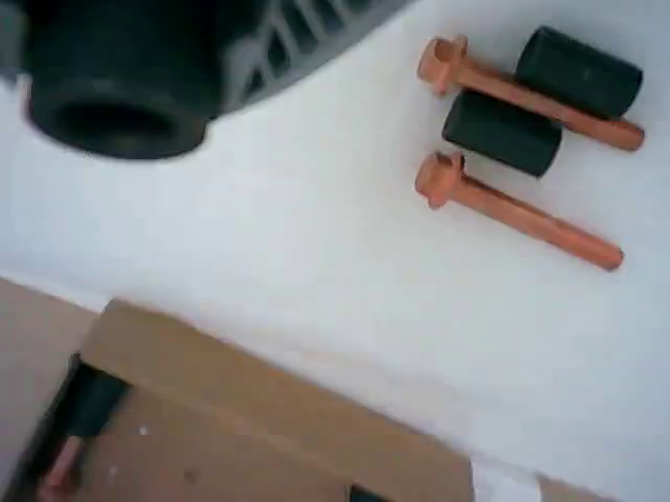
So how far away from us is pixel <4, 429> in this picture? ~272 millimeters.
